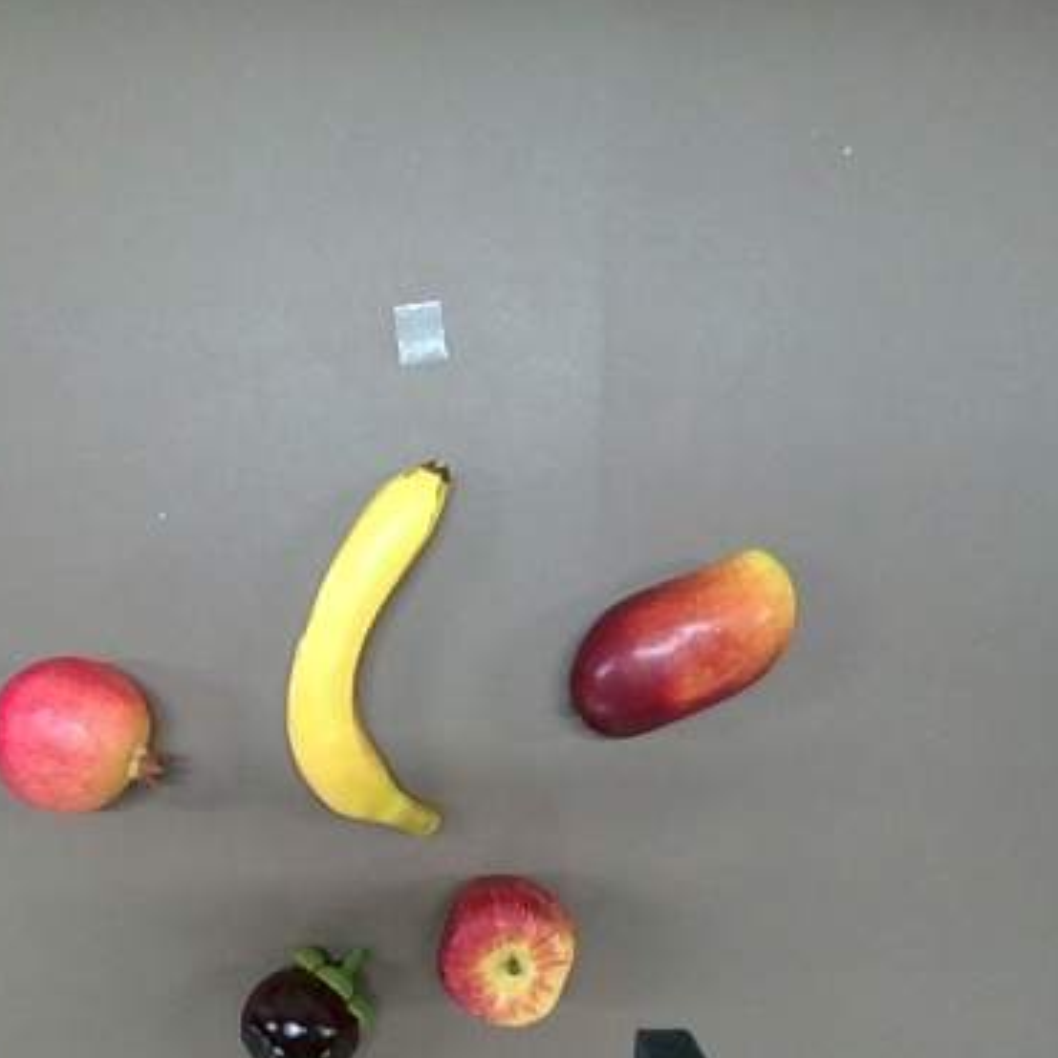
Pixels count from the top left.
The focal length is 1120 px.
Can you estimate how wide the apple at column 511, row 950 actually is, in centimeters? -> My estimate is 6.2 cm.
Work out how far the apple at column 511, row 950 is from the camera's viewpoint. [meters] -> Its depth is about 0.535 m.
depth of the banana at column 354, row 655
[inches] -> I'd estimate 22.0 in.
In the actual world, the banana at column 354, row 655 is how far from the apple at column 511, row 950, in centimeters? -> It comes to 16.3 cm.
